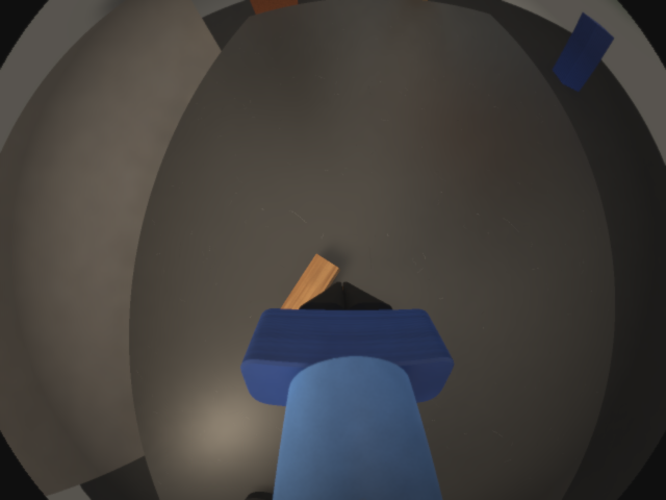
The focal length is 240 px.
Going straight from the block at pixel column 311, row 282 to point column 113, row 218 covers 21 inches.
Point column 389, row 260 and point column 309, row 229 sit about 4 inches from each other.
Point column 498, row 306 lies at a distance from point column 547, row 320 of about 3 inches.
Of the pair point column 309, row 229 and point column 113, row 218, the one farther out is point column 113, row 218.
